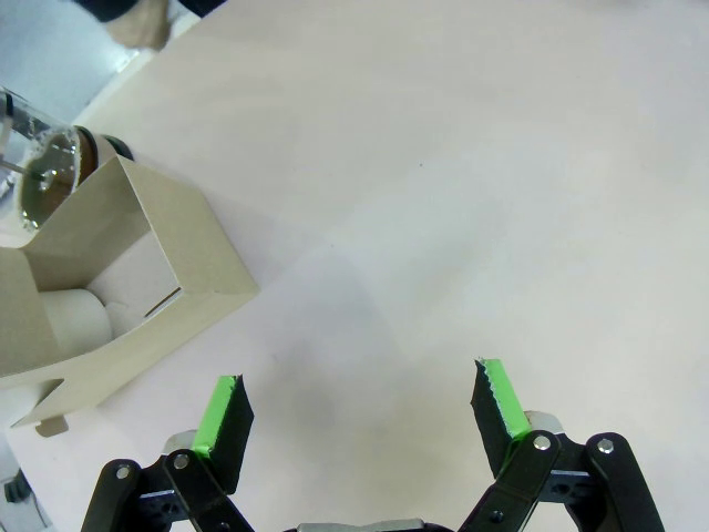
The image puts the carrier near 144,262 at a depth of 10.6 inches.
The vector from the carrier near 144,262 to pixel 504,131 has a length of 10.6 inches.
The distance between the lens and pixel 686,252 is 8.4 inches.
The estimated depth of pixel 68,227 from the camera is 7.6 inches.
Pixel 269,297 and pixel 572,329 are 7.6 inches apart.
